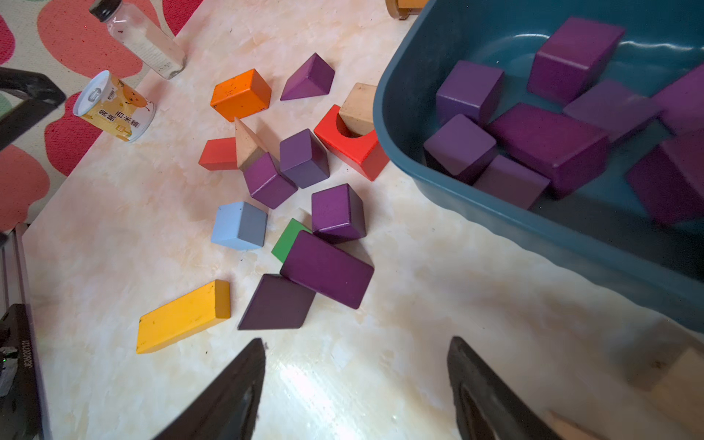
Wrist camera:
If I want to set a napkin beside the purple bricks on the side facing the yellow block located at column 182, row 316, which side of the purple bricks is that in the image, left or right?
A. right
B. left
B
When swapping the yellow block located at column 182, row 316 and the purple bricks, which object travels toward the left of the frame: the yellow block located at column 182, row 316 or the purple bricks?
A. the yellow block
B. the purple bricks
B
